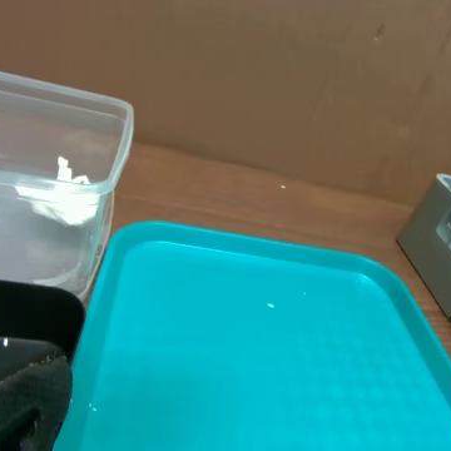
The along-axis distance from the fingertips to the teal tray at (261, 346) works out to 178 mm.
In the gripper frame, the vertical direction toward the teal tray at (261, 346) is down.
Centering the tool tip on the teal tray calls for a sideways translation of 4 mm to the left.
